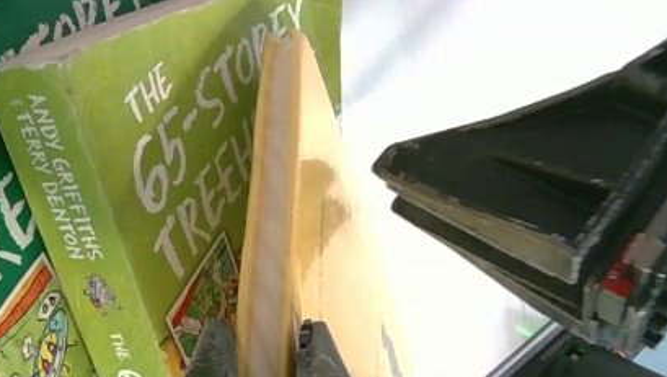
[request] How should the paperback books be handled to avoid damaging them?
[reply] Grip gently and avoid bending the covers
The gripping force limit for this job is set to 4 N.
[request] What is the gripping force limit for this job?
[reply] 4 N
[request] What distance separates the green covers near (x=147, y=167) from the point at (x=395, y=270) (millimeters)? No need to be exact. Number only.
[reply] 196
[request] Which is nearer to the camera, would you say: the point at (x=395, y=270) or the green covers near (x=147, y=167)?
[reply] green covers near (x=147, y=167)
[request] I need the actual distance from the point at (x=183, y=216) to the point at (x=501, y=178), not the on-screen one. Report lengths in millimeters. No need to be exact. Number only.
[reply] 104
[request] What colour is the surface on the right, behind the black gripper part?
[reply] White
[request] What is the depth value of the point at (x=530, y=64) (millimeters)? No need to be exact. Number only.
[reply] 371
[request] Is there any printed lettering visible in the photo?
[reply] Yes, on the books
